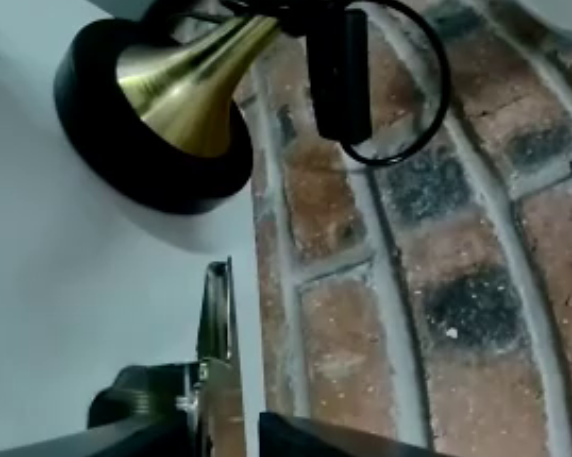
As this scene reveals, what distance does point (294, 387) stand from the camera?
16.5 centimetres

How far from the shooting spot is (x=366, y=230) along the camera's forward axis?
176 mm

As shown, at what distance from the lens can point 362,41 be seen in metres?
0.127

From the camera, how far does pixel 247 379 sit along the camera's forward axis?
0.164 meters

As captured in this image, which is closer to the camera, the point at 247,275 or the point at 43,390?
the point at 43,390

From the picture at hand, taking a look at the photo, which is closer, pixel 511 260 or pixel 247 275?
pixel 511 260

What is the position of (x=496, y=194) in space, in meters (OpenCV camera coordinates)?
(0.097, -0.016, 0.140)

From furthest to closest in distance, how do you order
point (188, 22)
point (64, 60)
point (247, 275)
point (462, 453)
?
point (188, 22) > point (247, 275) > point (64, 60) > point (462, 453)

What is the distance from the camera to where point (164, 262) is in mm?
151

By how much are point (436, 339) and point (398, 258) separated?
4.3cm

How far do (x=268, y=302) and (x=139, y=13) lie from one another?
58.7 cm

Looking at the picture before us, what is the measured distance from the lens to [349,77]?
0.135 meters

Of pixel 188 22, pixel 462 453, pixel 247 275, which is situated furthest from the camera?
pixel 188 22

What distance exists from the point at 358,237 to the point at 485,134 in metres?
0.084

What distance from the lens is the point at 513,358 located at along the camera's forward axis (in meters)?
0.114

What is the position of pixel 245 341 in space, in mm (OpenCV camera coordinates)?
(-22, 65, 176)

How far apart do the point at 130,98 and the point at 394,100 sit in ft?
0.496

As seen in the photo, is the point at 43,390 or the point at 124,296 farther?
the point at 124,296

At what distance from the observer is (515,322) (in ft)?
0.387

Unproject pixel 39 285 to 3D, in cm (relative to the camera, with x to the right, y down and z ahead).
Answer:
(-9.2, 2.1, 9.7)

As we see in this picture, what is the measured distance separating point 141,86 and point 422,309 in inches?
6.86

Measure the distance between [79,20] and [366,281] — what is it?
23.9 cm

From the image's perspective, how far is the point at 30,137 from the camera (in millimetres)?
114
